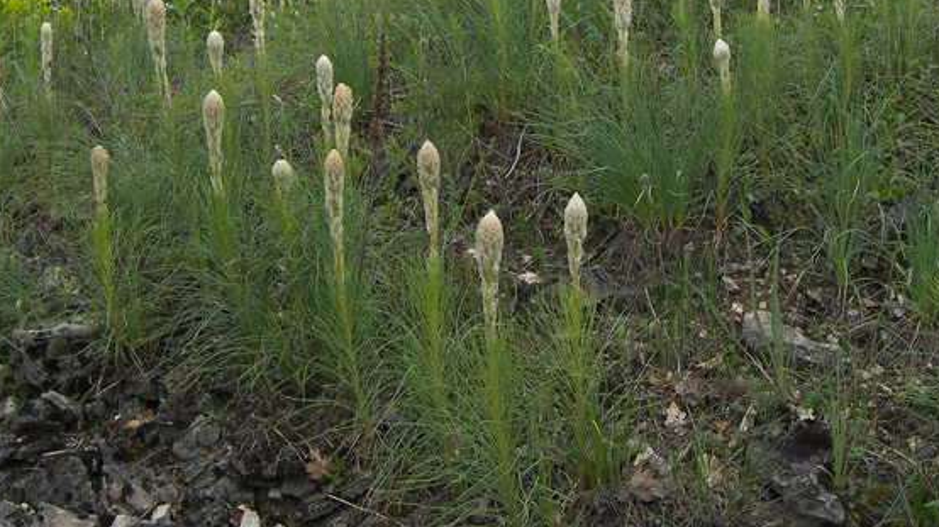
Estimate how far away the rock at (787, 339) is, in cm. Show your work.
Edge pixels: (743, 316), (833, 364)
Physical size: about 41.0 cm
Size in the image = sqrt((833 - 743)^2 + (364 - 316)^2) = 102 px
Focal length: about 970 px
Distance from the camera = focal length * physical size / size in the image = 970 * 41.0 / 102 = 389.9 cm
